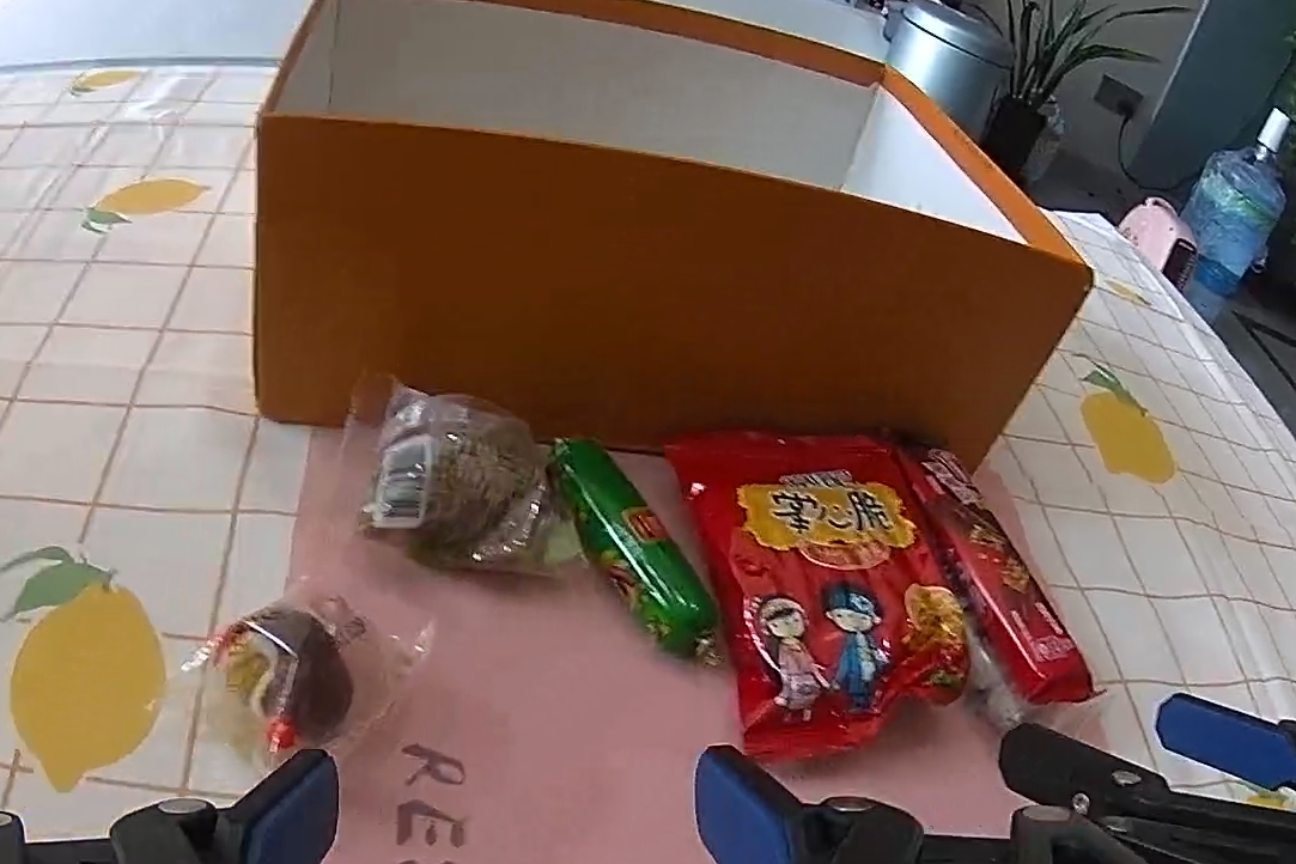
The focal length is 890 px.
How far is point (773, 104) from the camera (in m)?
0.402
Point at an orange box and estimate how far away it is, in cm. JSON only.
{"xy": [628, 220], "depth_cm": 24.1}
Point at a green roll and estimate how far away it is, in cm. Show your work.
Pixel: (628, 545)
Opposite edges: (555, 445), (715, 662)
Apparent span = sqrt((715 - 555)^2 + (662 - 445)^2) = 270 px
Physical span: about 8.6 cm
Distance = focal length * physical span / apparent span = 890 * 8.6 / 270 = 28.3 cm
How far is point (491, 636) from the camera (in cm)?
25.3
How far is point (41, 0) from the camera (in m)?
1.273
